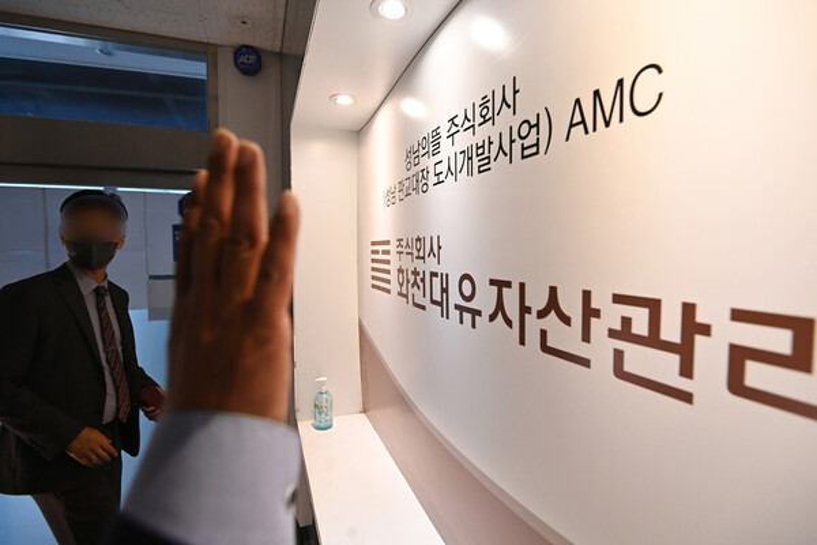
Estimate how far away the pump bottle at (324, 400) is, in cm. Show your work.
Endpoints: (323, 376), (323, 430)
Real span ≈ 21.3 cm
Span in the image = 430 - 376 = 54 px
Focal length ≈ 360 px
Distance from the camera = focal length * real span / span in the image = 360 * 21.3 / 54 = 142.0 cm
